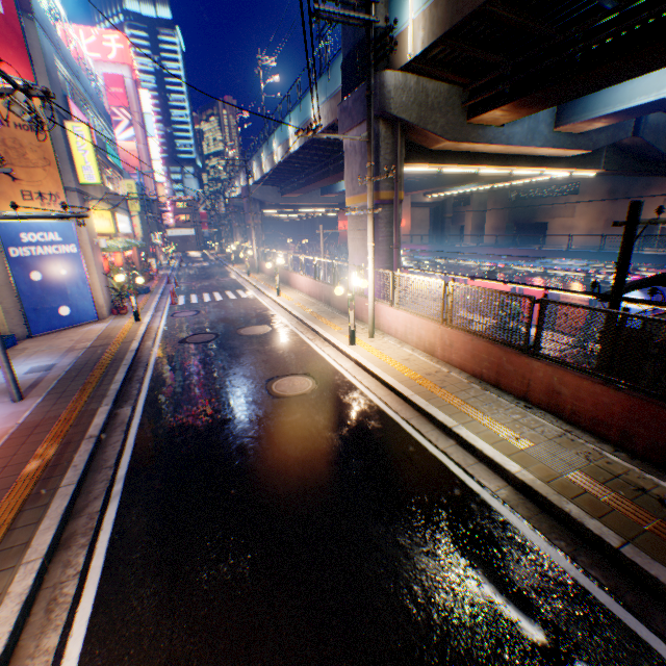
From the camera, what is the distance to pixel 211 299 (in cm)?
2094

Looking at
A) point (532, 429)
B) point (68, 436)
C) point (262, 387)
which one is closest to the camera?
point (532, 429)

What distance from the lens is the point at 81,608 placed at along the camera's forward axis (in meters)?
3.67

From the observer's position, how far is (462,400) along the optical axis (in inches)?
285

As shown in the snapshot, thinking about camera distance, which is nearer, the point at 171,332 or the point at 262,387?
the point at 262,387

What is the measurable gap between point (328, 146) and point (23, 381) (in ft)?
73.3

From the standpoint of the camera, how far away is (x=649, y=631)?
10.7 ft

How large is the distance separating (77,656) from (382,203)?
15.0 m

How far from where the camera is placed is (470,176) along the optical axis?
3500cm

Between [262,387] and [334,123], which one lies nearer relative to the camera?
[262,387]

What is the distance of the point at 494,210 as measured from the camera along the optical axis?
190 ft

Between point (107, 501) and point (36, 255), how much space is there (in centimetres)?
1271

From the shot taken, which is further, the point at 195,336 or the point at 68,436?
the point at 195,336

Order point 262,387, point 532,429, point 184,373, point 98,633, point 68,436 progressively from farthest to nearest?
1. point 184,373
2. point 262,387
3. point 68,436
4. point 532,429
5. point 98,633

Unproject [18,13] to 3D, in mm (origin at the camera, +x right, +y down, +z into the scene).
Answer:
(-11373, -11561, 12031)

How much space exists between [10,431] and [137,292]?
17.2 meters

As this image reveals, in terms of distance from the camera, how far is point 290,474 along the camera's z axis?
5562 mm

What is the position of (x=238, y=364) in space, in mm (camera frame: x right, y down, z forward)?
(-2910, 981, 10289)

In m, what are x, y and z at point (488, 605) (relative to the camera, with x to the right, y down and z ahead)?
(1.65, 2.89, 3.53)

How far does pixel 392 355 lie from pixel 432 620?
6946 millimetres

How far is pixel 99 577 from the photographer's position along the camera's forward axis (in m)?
4.00

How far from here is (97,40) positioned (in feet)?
160

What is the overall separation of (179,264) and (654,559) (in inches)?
2026
